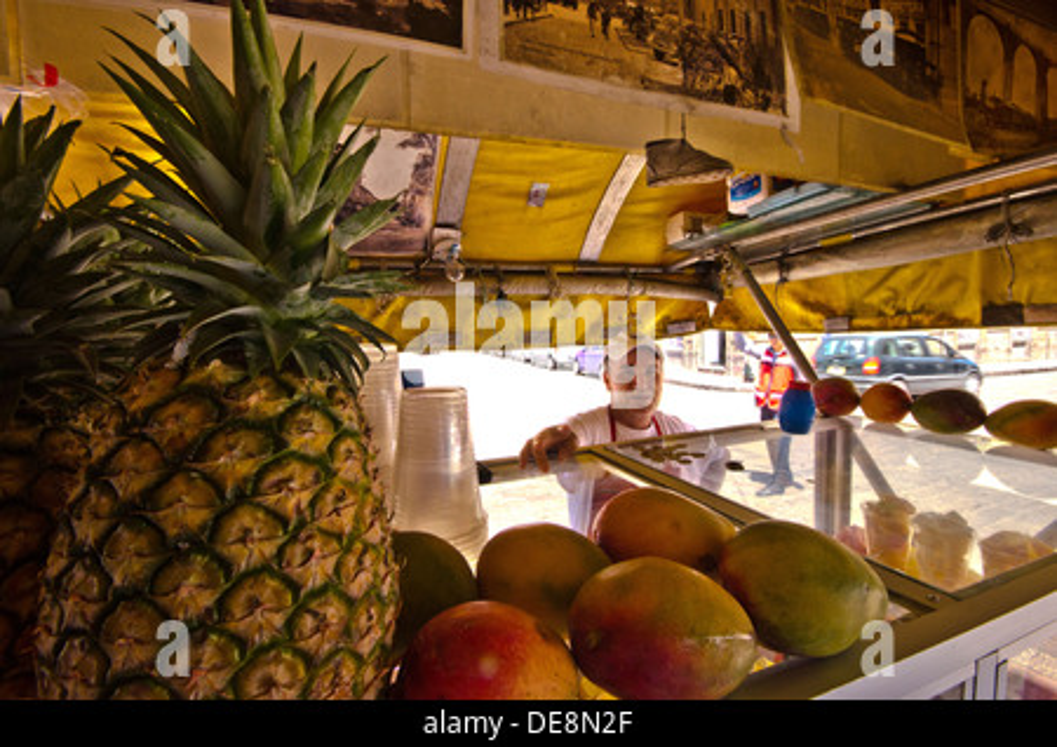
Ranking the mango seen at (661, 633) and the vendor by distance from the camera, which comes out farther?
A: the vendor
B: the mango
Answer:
A
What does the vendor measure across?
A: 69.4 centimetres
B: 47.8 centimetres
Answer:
B
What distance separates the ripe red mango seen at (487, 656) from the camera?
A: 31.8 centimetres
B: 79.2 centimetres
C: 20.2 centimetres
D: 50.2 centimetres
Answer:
A
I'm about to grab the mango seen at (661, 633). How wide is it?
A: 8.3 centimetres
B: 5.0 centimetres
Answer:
A
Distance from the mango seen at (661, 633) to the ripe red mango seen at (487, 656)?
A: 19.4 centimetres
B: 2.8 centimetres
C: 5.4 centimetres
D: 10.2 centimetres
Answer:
D
